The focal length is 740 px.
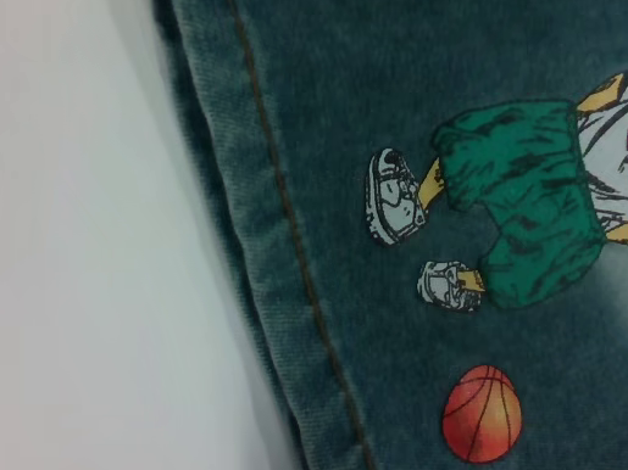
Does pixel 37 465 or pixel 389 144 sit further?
pixel 389 144

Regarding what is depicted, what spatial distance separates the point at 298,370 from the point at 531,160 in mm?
99

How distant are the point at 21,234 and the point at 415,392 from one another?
4.28 inches

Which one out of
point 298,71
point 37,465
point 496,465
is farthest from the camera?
point 496,465

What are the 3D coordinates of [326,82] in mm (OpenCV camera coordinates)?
(3, -39, 191)

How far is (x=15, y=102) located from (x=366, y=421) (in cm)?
11.4

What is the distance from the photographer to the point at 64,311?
0.160m

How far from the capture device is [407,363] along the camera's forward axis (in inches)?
7.89

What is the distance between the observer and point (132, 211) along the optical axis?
16.8 cm

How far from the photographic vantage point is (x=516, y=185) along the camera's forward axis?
0.736ft

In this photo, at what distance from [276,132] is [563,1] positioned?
110 mm

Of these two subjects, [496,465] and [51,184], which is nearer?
[51,184]

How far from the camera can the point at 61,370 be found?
15.9 centimetres

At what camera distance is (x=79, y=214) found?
0.162m

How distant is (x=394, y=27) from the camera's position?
203 millimetres

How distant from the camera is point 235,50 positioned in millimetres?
178

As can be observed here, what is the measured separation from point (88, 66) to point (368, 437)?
0.114m

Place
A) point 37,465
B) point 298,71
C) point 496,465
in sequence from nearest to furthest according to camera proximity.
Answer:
point 37,465
point 298,71
point 496,465

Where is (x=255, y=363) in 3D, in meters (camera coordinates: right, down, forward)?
(-0.014, 0.032, 0.183)

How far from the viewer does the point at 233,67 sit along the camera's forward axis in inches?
7.02

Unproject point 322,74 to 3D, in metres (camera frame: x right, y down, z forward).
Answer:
(0.002, -0.041, 0.190)

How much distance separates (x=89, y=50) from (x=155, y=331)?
6.5 centimetres

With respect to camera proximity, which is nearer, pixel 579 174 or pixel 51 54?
pixel 51 54
